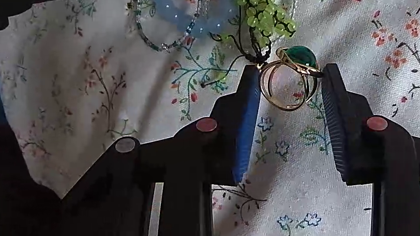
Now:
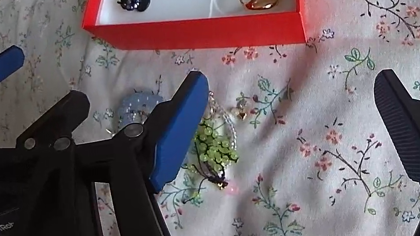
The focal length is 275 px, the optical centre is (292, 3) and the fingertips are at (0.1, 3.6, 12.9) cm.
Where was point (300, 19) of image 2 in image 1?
out of view
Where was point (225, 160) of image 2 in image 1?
[278, 30]
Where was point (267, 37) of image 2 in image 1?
out of view
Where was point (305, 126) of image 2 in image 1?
[384, 8]
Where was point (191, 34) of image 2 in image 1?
out of view
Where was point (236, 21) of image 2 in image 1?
out of view
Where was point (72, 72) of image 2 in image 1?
out of view
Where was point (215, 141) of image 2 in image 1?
[269, 7]
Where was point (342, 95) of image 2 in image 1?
out of view
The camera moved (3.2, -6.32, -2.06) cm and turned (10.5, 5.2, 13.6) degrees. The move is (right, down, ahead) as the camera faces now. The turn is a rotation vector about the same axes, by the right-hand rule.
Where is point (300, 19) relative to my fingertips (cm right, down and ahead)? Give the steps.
In image 1: out of view, so can't triangulate
Depth ~ 16.7 cm
Right of the camera = (x - centre x) * depth / focal length = (300 - 292) * 16.7 / 275 = 0.5 cm
Down from the camera = (y - centre y) * depth / focal length = (19 - 3) * 16.7 / 275 = 1.0 cm
From the fingertips = (right, down, depth) - fingertips = (0.5, 1.0, 16.7) - (0.1, 3.6, 12.9) = (0.4, -2.6, 3.8) cm
Between the fingers? no
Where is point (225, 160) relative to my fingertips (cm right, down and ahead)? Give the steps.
In image 1: (278, 30)
Lens distortion: too large to triangulate
Depth ~ 16.3 cm
Right of the camera ~ -4.6 cm
Down from the camera ~ 10.8 cm
From the fingertips = (right, down, depth) - fingertips = (-4.6, 10.8, 16.3) - (0.1, 3.6, 12.9) = (-4.7, 7.2, 3.4) cm
Between the fingers? no
